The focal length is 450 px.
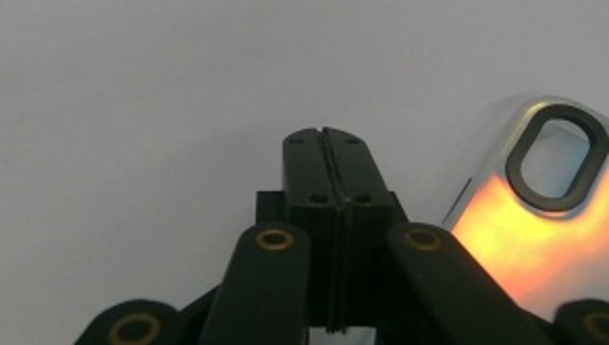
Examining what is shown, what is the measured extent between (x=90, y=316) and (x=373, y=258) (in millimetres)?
78

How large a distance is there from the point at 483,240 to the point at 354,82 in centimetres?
5.8

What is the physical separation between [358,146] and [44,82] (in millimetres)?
108

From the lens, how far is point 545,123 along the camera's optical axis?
13.5 centimetres

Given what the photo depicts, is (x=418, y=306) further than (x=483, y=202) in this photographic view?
No

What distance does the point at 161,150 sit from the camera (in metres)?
0.132

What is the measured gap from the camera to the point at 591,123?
0.132 metres

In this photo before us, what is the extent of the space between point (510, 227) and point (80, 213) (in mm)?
118

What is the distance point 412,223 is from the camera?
3.05 inches

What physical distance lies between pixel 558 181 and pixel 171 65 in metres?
0.119

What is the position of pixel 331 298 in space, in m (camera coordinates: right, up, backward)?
(0.005, -0.022, -0.081)

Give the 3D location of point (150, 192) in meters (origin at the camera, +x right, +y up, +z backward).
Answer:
(-0.044, -0.006, -0.127)

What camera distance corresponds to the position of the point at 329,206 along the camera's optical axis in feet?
0.255

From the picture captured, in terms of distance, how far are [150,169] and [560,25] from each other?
0.137m

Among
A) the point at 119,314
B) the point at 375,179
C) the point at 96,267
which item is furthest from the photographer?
the point at 96,267

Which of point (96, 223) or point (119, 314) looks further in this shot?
point (96, 223)

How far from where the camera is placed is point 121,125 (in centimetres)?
13.4

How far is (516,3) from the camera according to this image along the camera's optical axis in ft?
0.498

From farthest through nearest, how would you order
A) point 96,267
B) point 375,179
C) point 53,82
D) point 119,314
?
point 53,82 → point 96,267 → point 375,179 → point 119,314

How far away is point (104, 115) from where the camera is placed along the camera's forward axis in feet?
0.445

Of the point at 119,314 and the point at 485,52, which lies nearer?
the point at 119,314

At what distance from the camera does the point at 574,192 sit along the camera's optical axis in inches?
4.95

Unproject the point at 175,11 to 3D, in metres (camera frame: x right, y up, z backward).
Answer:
(-0.045, 0.056, -0.151)
